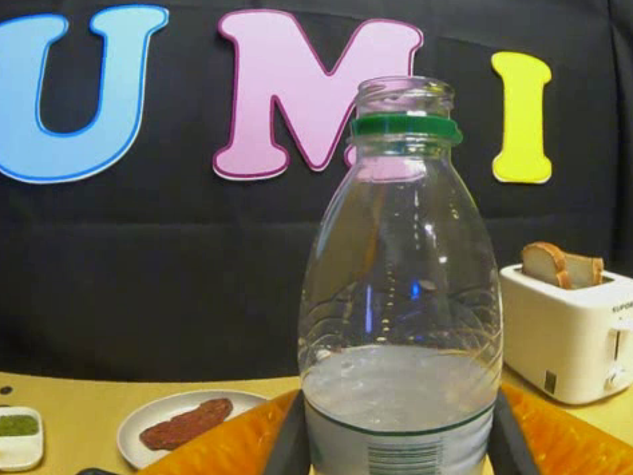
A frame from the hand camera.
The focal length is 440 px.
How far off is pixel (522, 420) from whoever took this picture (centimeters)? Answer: 10.9 cm from the camera.
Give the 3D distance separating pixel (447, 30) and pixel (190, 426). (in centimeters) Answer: It comes to 83.8 cm.
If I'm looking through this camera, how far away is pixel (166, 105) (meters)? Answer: I'd estimate 0.608 m.
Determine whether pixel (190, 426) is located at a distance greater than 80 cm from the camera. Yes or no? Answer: no
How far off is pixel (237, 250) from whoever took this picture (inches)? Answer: Around 25.8 in.
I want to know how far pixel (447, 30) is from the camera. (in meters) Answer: I'd say 0.716 m.
